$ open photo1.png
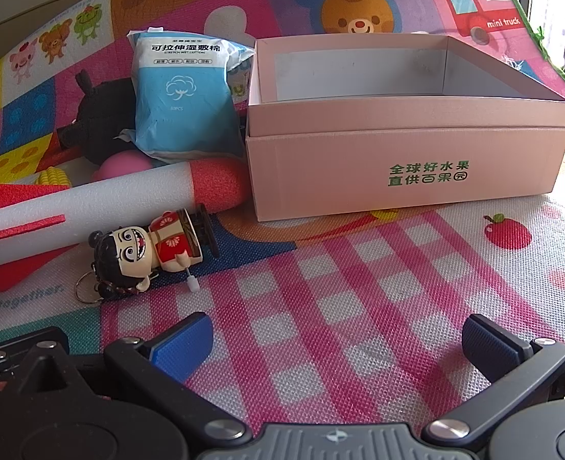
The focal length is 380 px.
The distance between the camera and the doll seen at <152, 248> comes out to 17.2 cm.
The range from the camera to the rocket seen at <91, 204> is 17.8 cm.
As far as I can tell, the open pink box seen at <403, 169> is 19.3 cm from the camera.
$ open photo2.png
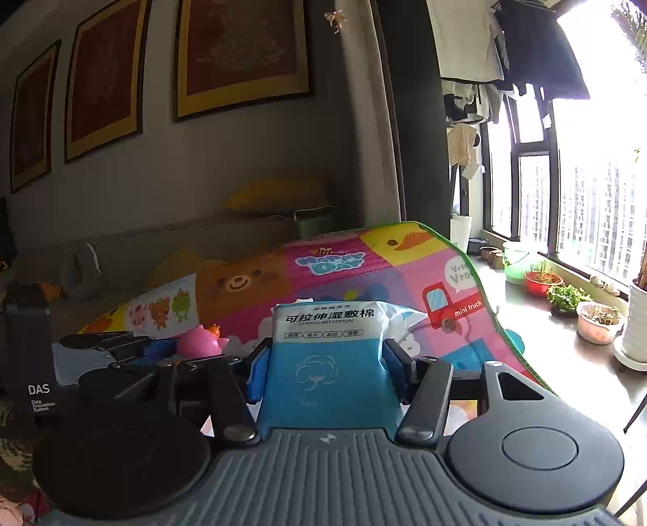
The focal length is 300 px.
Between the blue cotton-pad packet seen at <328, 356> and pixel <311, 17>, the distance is 153.9 cm.
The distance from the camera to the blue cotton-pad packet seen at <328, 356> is 11.0 cm.
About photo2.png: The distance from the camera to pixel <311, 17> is 103.0 cm.
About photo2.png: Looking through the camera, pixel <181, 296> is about 56.1 cm away.
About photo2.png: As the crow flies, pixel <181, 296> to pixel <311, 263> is 27.4 cm.
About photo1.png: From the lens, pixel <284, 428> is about 5.8 cm away.
